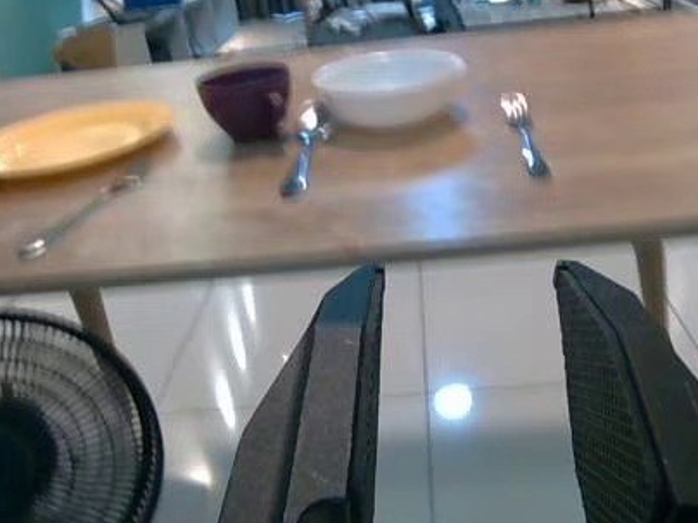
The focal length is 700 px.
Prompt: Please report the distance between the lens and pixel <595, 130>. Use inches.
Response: 21.9 inches

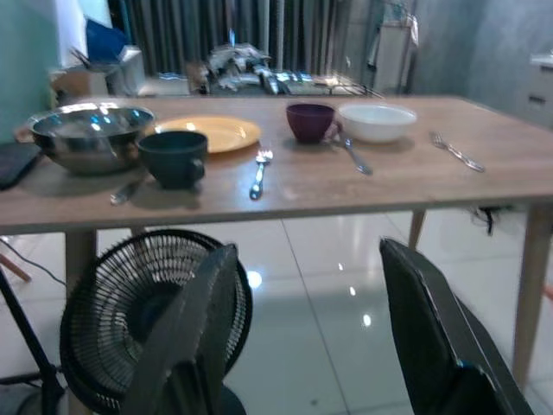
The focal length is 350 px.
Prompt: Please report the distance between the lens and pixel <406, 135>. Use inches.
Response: 28.3 inches

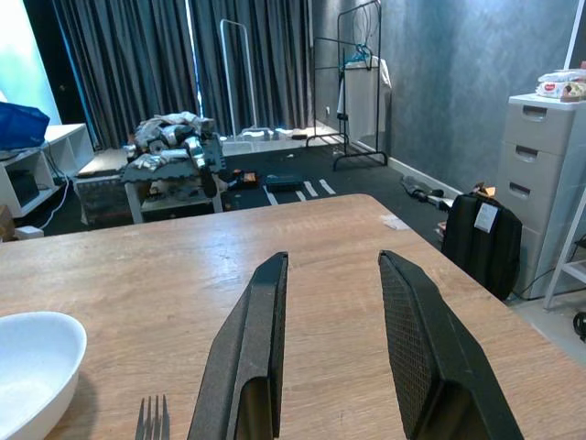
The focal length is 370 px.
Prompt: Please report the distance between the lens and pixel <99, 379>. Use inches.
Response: 12.3 inches

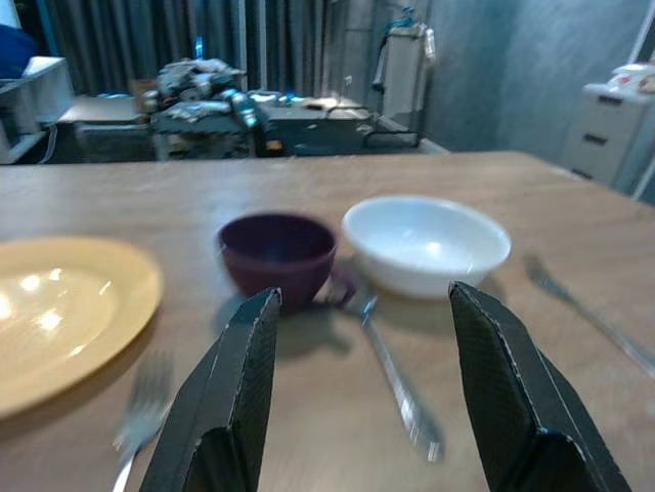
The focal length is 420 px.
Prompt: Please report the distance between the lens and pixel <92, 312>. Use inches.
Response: 12.0 inches

